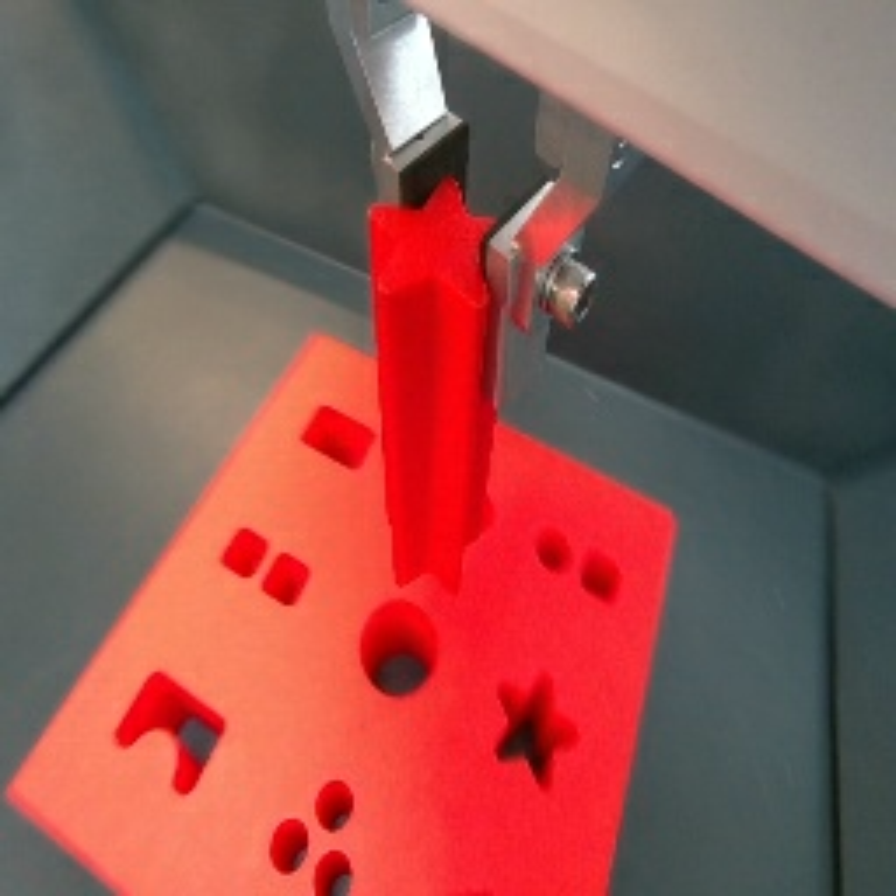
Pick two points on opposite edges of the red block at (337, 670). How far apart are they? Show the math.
Real size ~ 23.0 cm
Endpoints: (151, 577), (620, 812)
Size in the image = sqrt((620 - 151)**2 + (812 - 577)**2) = 525 px
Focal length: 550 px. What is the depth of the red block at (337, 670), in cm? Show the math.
Depth = focal length * real size / size in the image = 550 * 23.0 / 525 = 24.1 cm
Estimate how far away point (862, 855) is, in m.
0.255
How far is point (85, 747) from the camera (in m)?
0.229
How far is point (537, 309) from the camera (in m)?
0.119
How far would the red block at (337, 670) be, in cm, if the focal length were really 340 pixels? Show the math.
Depth = focal length * real size / size in the image = 340 * 23.0 / 525 = 14.9 cm
